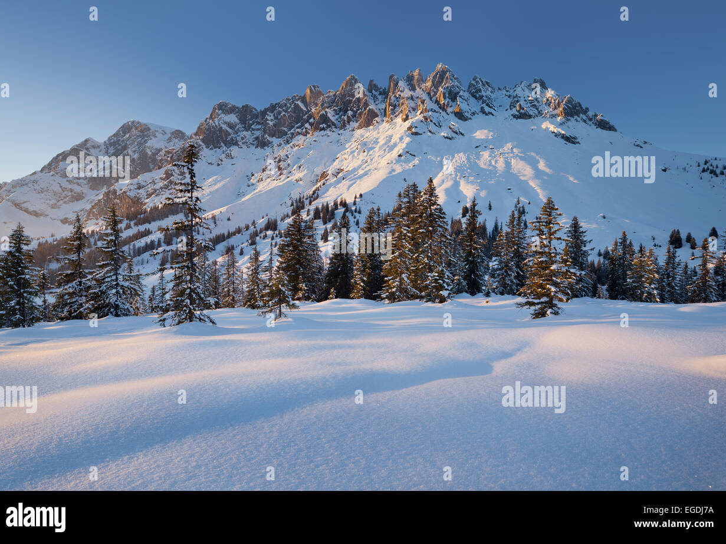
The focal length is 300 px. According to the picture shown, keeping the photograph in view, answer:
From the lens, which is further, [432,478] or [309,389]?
[309,389]

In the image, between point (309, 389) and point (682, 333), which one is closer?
point (309, 389)

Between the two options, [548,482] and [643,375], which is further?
[643,375]

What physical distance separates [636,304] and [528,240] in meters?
25.8

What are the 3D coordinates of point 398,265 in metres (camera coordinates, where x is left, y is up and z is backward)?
(-3.55, 0.65, -30.51)

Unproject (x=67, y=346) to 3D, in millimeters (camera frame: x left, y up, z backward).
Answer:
(8630, -2172, -8758)

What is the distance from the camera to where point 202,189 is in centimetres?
1509

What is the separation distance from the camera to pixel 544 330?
30.5 ft

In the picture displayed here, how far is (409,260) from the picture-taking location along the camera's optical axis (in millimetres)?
30443

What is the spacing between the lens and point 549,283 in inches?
822

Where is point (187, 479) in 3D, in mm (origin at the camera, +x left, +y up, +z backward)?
(1643, -1940, -2814)

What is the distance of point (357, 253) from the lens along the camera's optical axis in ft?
130

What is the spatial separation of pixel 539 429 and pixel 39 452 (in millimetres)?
5730

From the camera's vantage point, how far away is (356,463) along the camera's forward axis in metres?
3.08

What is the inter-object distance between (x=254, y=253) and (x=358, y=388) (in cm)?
4962

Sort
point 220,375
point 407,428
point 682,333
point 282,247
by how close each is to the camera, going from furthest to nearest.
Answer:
point 282,247 → point 682,333 → point 220,375 → point 407,428

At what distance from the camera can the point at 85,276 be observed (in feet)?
92.5

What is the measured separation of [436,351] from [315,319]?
9918 mm

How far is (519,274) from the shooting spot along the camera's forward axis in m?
45.9

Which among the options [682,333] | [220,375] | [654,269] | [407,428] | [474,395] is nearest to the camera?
[407,428]

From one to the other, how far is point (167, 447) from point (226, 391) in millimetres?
1571

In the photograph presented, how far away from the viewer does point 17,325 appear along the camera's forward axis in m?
27.5

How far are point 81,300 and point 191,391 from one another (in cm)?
3133
